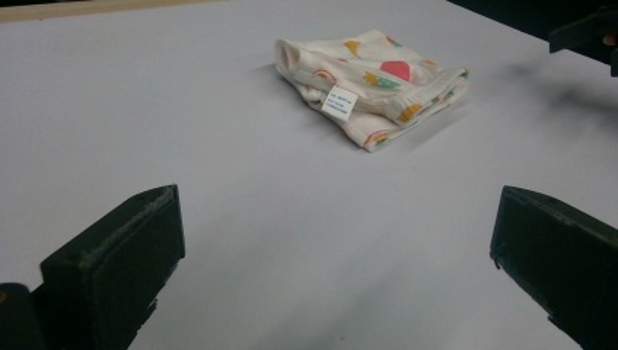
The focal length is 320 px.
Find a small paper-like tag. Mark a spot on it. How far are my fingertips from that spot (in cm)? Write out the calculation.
Where the fingertips would meet: at (336, 196), depth: about 11.4 cm
Small paper-like tag: at (338, 102), depth: about 23.2 cm
Ahead = object depth - fingertip depth = 23.2 - 11.4 = 11.8 cm
Right of the fingertips: about 1.2 cm
Down from the fingertips: about -6.0 cm
Distance = sqrt(ahead^2 + right^2 + down^2) = sqrt(11.8^2 + 1.2^2 + (-6.0)^2) = 13.3 cm
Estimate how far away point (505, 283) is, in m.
0.176
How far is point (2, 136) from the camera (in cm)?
19.1
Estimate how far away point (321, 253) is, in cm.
16.7
